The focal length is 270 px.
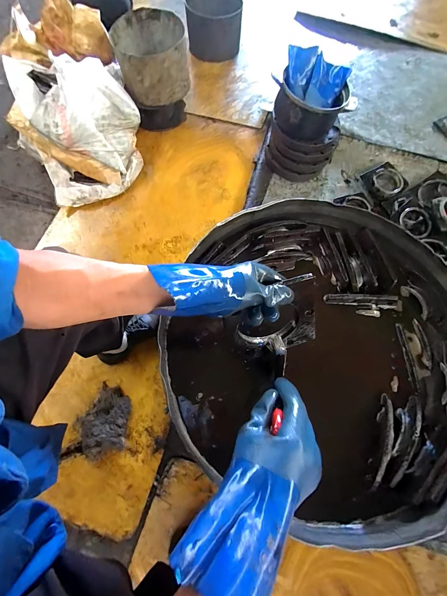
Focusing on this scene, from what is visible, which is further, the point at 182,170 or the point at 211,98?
the point at 211,98

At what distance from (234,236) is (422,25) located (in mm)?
1973

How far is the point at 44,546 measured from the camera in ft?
1.219

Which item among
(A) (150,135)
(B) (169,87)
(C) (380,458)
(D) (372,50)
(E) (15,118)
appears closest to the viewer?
(C) (380,458)

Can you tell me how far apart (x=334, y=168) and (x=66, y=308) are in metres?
1.156

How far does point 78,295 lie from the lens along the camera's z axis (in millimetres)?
318

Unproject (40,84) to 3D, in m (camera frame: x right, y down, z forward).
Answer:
(-0.659, -0.770, 0.958)

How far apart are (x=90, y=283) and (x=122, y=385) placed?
1.992 ft

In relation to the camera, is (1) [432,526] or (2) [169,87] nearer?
(1) [432,526]

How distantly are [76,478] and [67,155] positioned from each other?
43.39 inches

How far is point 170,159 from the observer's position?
1156 mm

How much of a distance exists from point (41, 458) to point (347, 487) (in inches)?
19.03

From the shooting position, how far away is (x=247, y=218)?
575mm

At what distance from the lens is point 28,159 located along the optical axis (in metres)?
1.153

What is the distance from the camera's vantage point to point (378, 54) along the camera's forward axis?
137.4cm

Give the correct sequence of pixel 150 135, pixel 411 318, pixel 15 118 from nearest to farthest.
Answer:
pixel 411 318 → pixel 15 118 → pixel 150 135

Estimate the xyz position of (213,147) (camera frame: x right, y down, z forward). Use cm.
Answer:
(-4.6, -68.1, 120.1)

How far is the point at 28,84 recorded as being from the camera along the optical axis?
3.019 feet

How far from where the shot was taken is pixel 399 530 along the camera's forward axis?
38.5cm

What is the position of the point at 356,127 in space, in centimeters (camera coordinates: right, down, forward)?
(58.9, -75.7, 117.6)

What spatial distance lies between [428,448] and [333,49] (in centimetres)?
181.7

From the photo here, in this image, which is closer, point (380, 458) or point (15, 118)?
point (380, 458)

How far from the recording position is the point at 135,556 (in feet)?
2.257
